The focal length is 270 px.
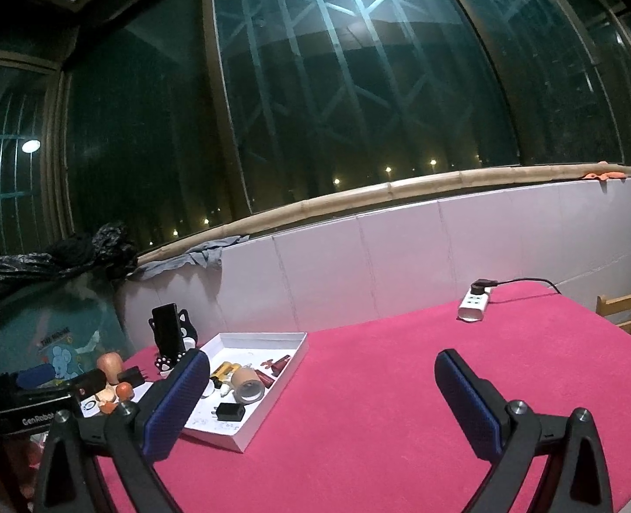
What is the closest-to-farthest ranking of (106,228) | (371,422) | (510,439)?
(510,439), (371,422), (106,228)

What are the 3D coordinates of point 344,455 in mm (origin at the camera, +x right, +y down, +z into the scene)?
(35, 244, 263)

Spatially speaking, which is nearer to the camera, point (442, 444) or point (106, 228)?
point (442, 444)

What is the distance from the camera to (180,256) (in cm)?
65.9

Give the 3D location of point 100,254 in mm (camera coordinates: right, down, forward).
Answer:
(-580, -14, 556)

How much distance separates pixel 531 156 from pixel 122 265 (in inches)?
50.51

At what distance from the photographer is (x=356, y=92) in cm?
72.4

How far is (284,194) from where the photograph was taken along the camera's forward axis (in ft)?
2.617

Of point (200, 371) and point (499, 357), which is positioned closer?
point (200, 371)

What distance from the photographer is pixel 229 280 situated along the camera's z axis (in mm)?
648

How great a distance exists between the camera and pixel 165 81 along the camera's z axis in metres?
0.699

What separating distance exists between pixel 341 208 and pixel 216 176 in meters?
0.388

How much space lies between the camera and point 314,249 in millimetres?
612

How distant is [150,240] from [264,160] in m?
0.472

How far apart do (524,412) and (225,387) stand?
50.0 cm

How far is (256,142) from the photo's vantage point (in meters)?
0.781

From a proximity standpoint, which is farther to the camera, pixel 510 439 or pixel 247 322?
pixel 247 322

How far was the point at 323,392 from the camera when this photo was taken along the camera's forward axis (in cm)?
40.2

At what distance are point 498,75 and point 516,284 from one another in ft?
2.170

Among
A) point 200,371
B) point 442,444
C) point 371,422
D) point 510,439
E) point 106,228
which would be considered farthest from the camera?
point 106,228

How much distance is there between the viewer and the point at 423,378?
367mm

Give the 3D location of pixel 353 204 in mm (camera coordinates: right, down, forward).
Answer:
(89, -124, 624)

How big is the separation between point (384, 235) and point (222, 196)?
1.541 feet
